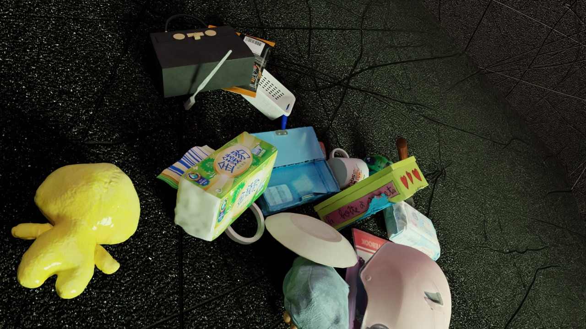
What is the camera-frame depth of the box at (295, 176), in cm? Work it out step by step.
Opposite edges: (277, 130), (300, 205)
True span parallel to the image plane ≈ 17.2 cm
Apparent span = sqrt((300 - 277)^2 + (205 - 130)^2) = 78 px
Focal length ≈ 420 px
Depth = focal length * true span / apparent span = 420 * 17.2 / 78 = 92.6 cm
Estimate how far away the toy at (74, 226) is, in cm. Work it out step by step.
Opposite edges: (75, 164), (75, 297)
True span parallel to the image plane ≈ 17.4 cm
Apparent span = 297 - 164 = 133 px
Depth = focal length * true span / apparent span = 420 * 17.4 / 133 = 54.9 cm
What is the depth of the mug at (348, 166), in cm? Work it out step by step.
Opposite edges: (337, 148), (354, 184)
True span parallel to the image plane ≈ 9.8 cm
Apparent span = sqrt((354 - 337)^2 + (184 - 148)^2) = 40 px
Depth = focal length * true span / apparent span = 420 * 9.8 / 40 = 102.9 cm
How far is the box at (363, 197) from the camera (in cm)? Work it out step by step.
Opposite edges: (321, 220), (421, 170)
True span parallel to the image plane ≈ 24.0 cm
Apparent span = sqrt((421 - 321)^2 + (220 - 170)^2) = 112 px
Depth = focal length * true span / apparent span = 420 * 24.0 / 112 = 90.0 cm
